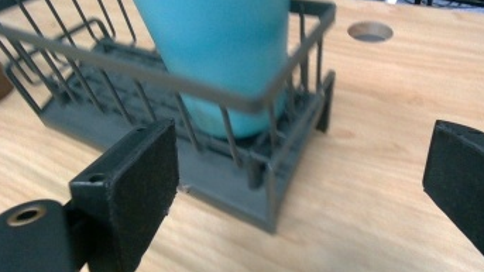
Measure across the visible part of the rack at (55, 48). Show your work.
Real size ≈ 24.7 cm
Opposite edges: (7, 76), (327, 121)
Size in the image = √((327 − 7)² + (121 − 76)²) = 323 px
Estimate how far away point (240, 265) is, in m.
0.170
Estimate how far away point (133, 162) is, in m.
0.068
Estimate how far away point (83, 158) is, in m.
0.237
